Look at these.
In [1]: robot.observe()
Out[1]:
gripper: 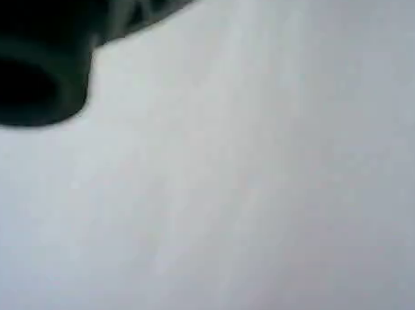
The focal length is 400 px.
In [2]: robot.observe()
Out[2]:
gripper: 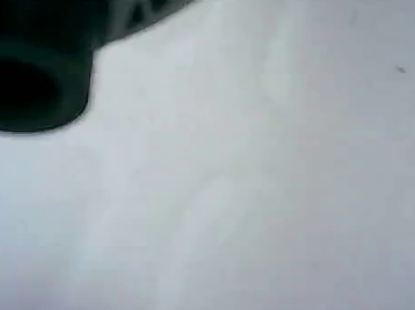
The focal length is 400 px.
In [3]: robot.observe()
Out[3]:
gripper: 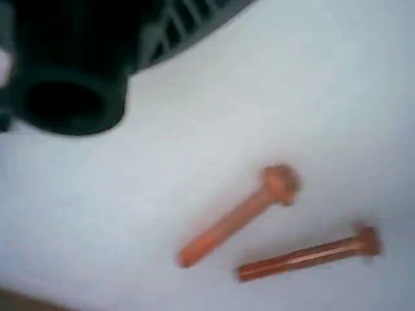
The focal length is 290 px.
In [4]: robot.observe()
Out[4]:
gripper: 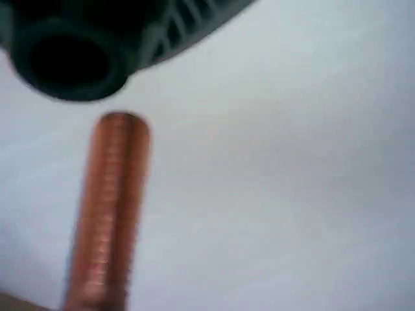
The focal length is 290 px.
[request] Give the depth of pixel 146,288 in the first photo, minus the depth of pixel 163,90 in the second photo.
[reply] 8.0cm.
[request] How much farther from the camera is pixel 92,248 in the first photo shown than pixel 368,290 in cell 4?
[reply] 5.6cm.
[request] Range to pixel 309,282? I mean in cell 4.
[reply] About 21.3cm.
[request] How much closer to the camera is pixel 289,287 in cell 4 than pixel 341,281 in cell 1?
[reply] 5.4cm.
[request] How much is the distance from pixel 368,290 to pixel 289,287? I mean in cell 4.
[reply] About 5.4cm.
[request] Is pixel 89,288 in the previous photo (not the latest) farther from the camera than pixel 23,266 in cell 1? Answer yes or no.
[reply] No.
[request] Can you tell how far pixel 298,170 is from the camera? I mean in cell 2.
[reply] About 19.9cm.
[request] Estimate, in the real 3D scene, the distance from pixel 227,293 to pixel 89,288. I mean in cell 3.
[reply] About 9.5cm.
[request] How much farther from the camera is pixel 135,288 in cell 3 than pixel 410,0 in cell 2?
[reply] 3.3cm.
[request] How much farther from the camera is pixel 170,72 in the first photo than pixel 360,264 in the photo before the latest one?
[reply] 4.7cm.
